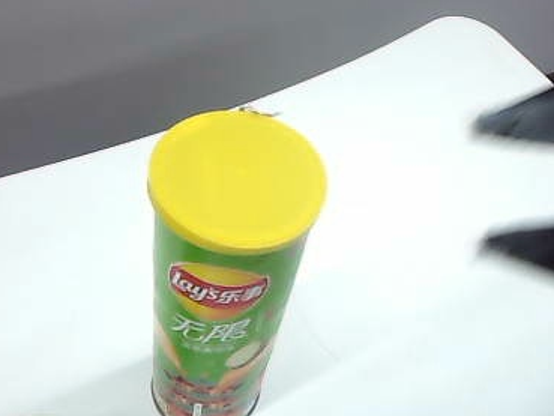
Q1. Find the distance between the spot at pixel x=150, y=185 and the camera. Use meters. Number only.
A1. 0.265

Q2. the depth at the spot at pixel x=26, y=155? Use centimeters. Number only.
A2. 98.1

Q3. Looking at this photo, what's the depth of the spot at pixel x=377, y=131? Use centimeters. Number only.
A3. 60.3

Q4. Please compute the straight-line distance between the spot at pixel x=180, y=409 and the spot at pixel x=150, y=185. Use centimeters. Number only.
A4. 17.6

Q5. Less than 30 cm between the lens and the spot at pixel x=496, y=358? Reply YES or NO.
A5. NO

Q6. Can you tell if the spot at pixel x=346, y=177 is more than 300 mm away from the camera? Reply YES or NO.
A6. YES

